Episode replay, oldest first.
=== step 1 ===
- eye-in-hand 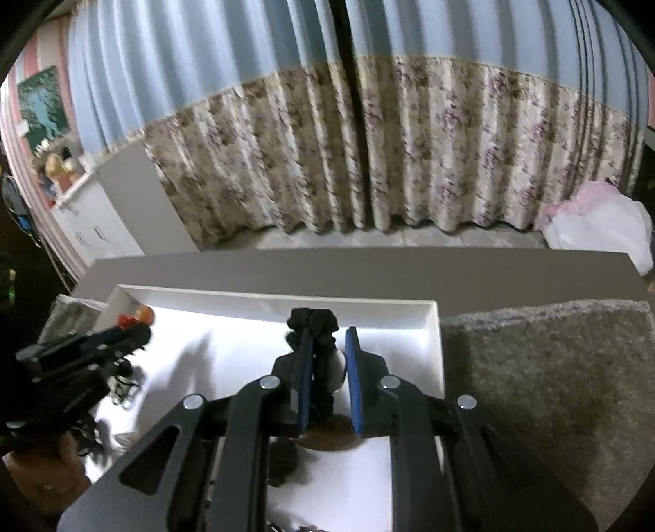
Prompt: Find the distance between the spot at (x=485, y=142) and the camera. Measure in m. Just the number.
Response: 0.949

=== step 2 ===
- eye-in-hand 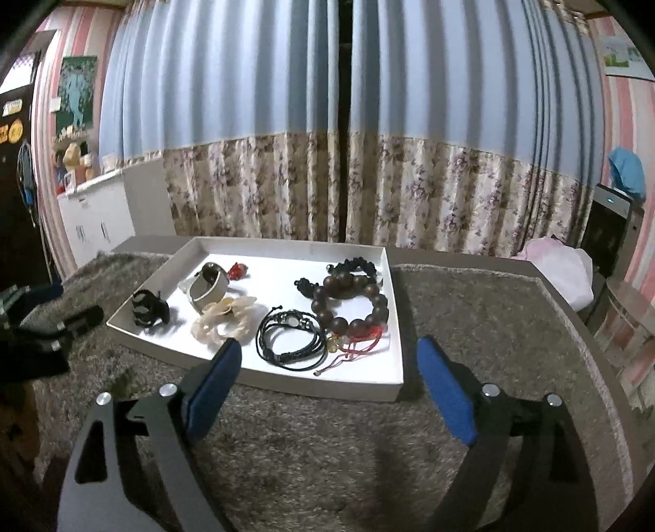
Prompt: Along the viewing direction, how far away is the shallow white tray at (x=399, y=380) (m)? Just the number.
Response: 0.181

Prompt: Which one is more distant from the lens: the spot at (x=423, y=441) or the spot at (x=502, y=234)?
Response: spot at (x=502, y=234)

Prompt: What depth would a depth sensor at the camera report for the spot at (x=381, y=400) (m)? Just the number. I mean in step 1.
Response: 0.071

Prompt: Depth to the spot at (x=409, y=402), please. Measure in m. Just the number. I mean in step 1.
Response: 0.065

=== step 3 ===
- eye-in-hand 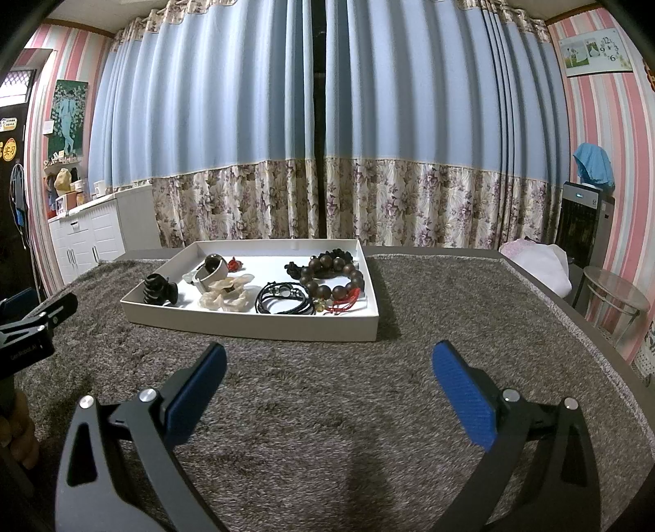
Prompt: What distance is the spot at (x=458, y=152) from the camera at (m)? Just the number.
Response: 1.335

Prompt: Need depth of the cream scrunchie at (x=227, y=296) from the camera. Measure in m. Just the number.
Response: 0.315

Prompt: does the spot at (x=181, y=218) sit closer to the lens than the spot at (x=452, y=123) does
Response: no

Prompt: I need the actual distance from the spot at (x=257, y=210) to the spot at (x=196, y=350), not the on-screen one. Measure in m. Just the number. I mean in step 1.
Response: 1.460

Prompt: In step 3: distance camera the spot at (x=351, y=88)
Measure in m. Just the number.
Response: 1.230

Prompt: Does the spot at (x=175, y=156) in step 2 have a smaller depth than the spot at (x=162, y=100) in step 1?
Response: no

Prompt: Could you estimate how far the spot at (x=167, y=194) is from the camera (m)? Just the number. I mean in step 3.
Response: 1.490

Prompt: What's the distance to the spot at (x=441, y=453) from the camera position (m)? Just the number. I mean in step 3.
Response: 0.128

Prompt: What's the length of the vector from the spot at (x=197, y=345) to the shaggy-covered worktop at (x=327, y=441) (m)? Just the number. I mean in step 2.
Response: 0.172

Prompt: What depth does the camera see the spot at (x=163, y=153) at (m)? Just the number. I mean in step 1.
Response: 1.197

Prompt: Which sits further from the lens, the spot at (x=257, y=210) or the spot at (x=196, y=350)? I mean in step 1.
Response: spot at (x=257, y=210)

